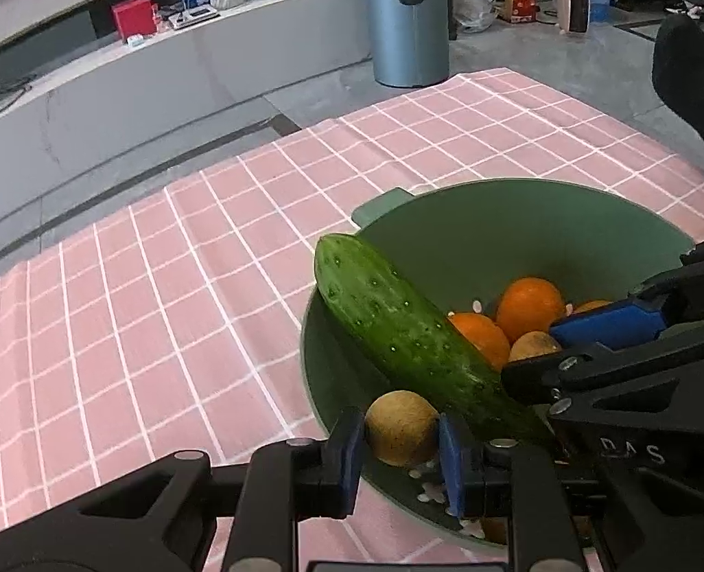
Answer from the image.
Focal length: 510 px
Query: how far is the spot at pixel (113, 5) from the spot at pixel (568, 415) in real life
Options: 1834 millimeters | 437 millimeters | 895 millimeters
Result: 1834 millimeters
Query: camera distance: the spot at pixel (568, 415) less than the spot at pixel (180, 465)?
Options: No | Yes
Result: No
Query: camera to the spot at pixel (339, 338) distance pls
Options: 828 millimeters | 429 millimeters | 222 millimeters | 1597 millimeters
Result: 222 millimeters
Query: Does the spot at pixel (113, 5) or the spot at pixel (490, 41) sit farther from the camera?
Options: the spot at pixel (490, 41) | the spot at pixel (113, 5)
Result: the spot at pixel (490, 41)
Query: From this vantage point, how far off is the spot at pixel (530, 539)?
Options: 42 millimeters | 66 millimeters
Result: 66 millimeters
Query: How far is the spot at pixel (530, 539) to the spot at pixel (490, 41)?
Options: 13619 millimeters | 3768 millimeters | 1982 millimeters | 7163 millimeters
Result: 1982 millimeters
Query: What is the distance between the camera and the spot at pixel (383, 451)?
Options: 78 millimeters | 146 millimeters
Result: 146 millimeters
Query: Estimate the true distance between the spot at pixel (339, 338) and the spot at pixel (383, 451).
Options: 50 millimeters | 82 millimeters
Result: 82 millimeters
